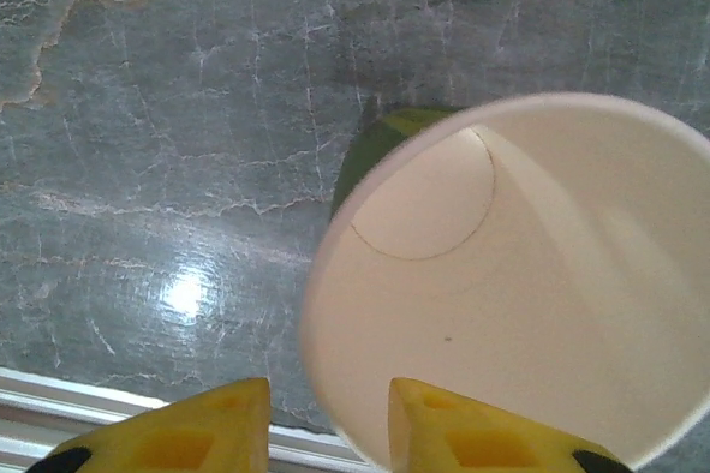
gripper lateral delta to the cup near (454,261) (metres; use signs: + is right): 0.049
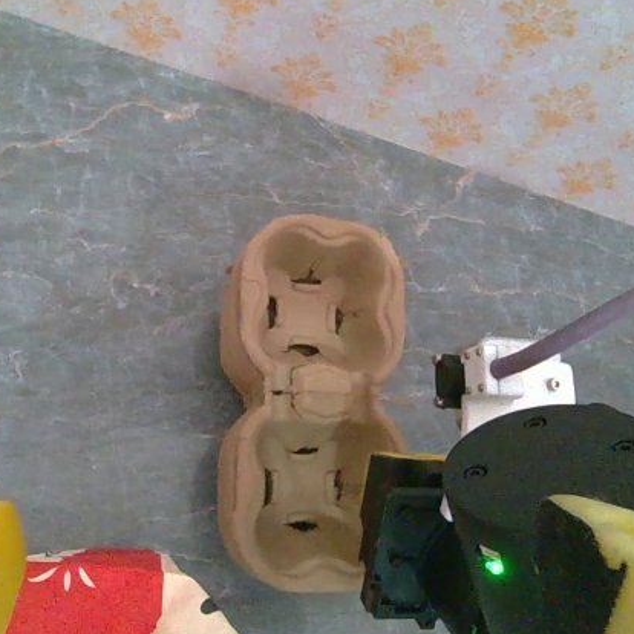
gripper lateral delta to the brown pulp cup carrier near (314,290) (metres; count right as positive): 0.027
